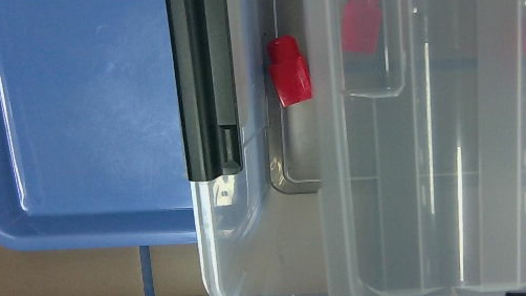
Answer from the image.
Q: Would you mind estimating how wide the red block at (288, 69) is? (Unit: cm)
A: 3.2 cm
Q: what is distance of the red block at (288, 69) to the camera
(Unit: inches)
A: 16.0 in
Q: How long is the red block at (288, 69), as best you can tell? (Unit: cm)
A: 5.6 cm
